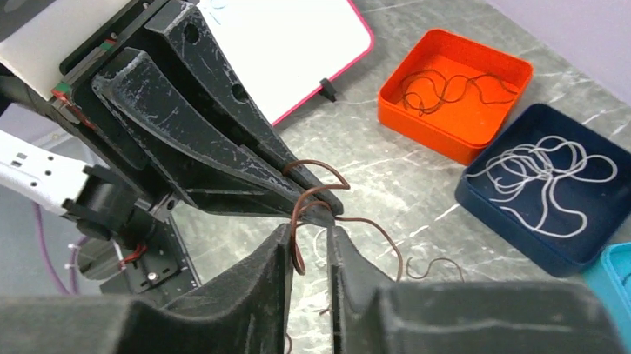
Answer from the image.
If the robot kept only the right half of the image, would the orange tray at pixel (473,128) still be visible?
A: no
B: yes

B

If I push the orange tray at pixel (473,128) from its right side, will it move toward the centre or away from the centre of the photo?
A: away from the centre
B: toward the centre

B

